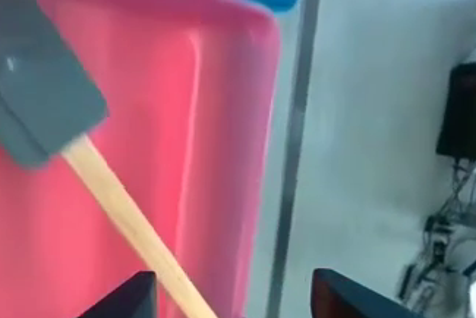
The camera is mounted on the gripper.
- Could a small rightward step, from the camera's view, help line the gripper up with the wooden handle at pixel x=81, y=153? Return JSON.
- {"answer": "no"}
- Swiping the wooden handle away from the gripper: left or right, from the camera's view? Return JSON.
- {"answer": "left"}
